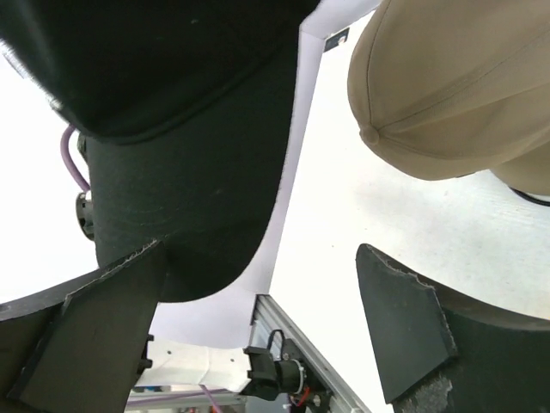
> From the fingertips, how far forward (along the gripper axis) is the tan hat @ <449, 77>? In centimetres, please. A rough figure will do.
11cm
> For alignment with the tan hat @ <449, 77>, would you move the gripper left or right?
right
